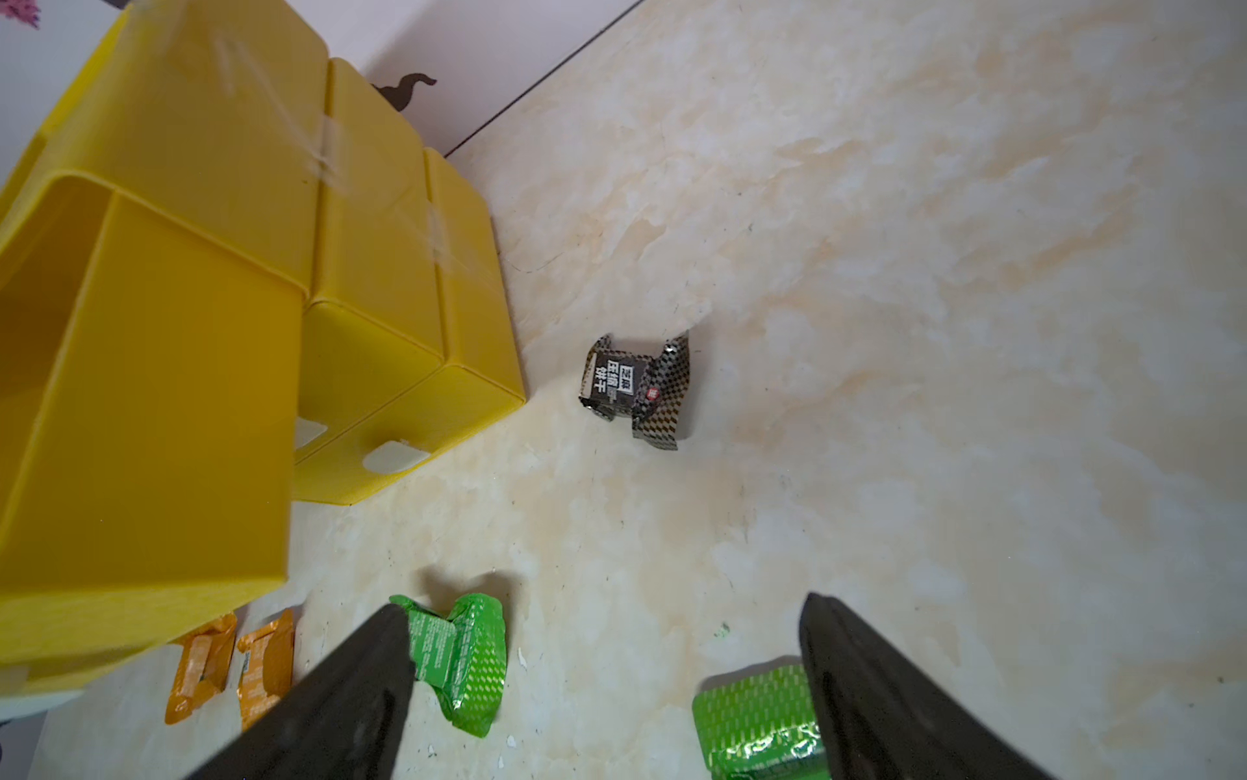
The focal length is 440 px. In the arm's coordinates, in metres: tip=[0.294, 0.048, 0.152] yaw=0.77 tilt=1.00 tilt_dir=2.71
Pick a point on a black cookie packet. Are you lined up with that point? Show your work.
Black cookie packet: pixel (638, 385)
Spot straight below the gripper: (755, 611)
Offset right in the image ≈ -0.048 m
Offset up in the image ≈ 0.110 m
Image right, in the arm's axes = (cos(yaw), sin(yaw)) = (cos(0.77), sin(0.77)) = (0.718, 0.696)
Image up, in the arm's axes = (-sin(yaw), cos(yaw)) = (-0.696, 0.718)
Move = offset right × image right + offset up × image up = -0.048 × (0.718, 0.696) + 0.110 × (-0.696, 0.718) = (-0.111, 0.046) m
Goal = tip + move = (0.294, 0.048) + (-0.111, 0.046) = (0.183, 0.094) m
Distance to move = √((-0.111)² + 0.046²) = 0.120 m
Lined up (within 0.02 m)? 0.120 ≥ 0.02, so no
